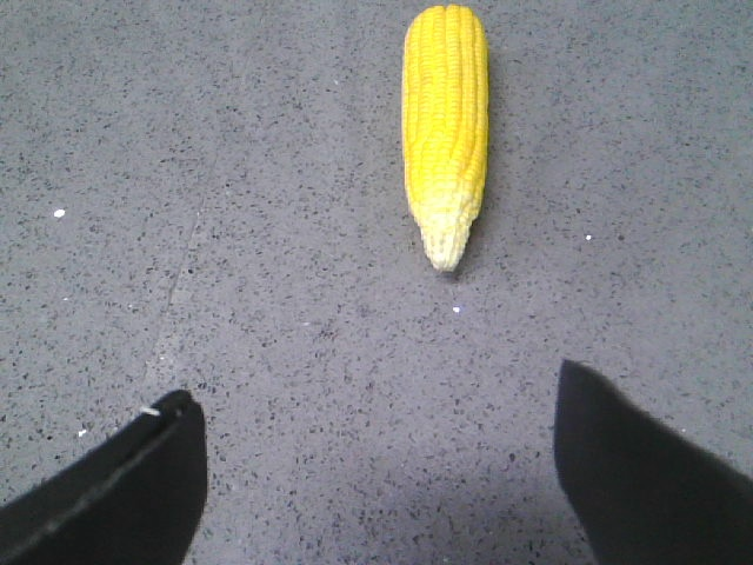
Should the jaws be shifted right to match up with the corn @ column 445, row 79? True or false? True
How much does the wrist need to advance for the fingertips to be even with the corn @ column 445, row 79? About 24.1 cm
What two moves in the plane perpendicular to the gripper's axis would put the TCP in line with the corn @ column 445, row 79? 3.5 cm right; 5.6 cm up
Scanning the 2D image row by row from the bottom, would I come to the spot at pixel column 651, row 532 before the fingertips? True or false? True
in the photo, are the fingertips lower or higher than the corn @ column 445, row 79 Lower
